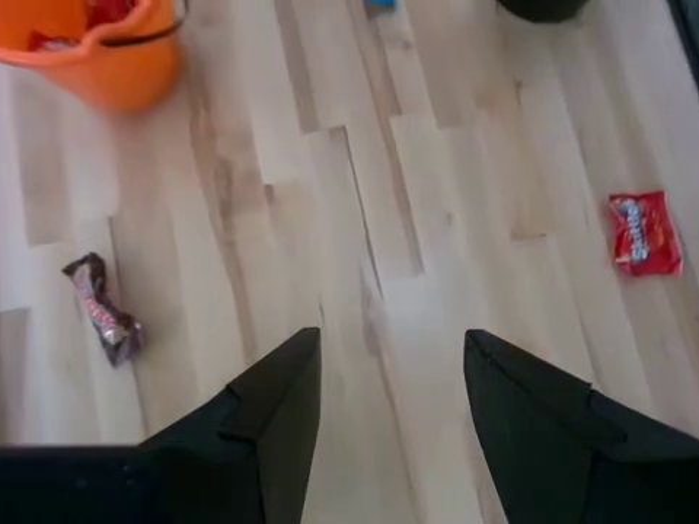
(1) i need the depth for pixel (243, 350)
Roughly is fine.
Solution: 42 cm
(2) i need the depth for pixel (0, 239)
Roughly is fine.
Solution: 42 cm
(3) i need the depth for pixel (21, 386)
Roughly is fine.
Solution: 40 cm
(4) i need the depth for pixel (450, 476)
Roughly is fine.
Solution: 40 cm
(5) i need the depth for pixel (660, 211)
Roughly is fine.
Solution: 45 cm
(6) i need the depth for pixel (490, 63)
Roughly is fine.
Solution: 47 cm
